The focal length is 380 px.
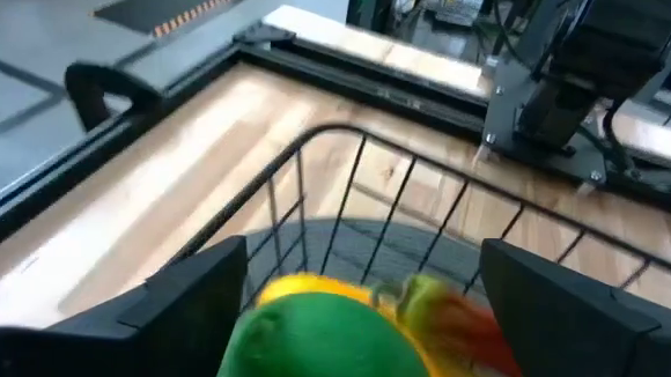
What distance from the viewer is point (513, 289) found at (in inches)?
3.49

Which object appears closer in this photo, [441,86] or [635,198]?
[635,198]

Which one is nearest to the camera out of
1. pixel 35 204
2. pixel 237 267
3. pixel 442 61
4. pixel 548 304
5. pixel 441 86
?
pixel 548 304

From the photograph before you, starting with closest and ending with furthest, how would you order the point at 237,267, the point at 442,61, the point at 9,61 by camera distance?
the point at 237,267, the point at 442,61, the point at 9,61

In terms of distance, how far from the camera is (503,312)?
93 mm

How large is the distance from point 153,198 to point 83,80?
14.9cm

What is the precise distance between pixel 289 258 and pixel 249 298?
4.4cm

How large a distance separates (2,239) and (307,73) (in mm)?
320

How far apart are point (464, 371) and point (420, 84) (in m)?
0.342

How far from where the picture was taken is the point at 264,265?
277 mm

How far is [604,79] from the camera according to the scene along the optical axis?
323 millimetres

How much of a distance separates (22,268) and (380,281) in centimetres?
24.7

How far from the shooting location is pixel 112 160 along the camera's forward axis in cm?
32.9

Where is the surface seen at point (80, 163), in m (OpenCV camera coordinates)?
(-0.208, -0.020, 0.304)

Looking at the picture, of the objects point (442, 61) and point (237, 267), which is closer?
point (237, 267)

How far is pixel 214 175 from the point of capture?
332 mm

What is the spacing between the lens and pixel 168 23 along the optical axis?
2.258 meters

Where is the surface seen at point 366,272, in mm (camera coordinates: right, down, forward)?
(23, 63, 281)

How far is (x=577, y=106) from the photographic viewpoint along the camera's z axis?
34.9 centimetres

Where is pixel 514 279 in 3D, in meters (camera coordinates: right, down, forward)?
(0.043, 0.022, 0.088)

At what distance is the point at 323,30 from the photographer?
0.529 meters

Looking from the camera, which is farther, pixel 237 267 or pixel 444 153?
pixel 444 153

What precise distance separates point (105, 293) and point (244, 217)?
10.8 centimetres
